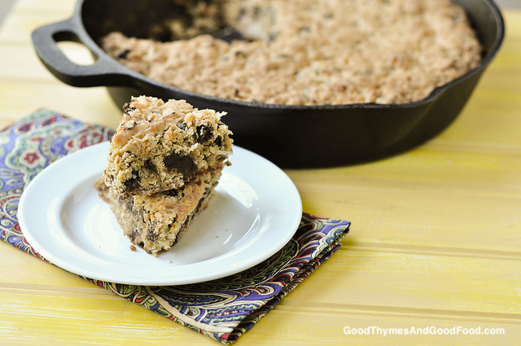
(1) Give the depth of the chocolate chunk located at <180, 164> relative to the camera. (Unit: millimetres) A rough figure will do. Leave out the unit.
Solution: 493
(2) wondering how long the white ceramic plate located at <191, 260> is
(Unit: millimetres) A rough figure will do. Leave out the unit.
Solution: 169
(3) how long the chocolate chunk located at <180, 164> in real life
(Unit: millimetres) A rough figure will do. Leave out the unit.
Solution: 20
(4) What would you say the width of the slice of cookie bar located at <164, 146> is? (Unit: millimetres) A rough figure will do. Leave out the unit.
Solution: 73
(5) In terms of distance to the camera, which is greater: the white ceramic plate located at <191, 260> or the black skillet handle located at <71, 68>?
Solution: black skillet handle
